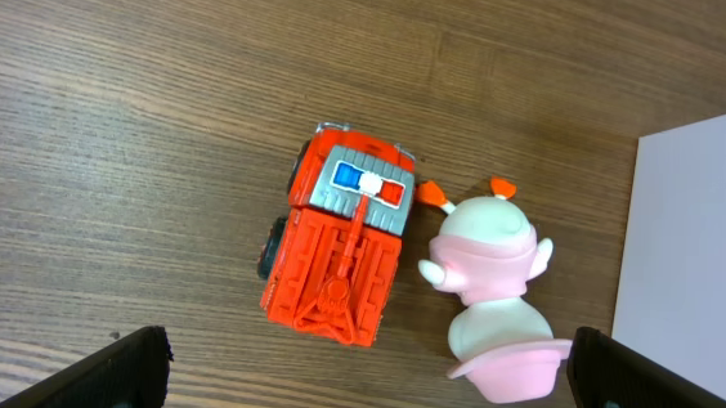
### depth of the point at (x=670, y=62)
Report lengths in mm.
Around 293 mm.

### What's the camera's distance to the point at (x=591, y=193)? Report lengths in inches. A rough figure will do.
Around 11 in.

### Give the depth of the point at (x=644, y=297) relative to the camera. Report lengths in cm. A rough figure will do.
Around 25 cm.

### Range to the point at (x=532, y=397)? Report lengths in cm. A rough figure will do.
Around 20 cm.

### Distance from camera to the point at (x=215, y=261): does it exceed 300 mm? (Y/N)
N.

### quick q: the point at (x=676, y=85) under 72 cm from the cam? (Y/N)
Y.

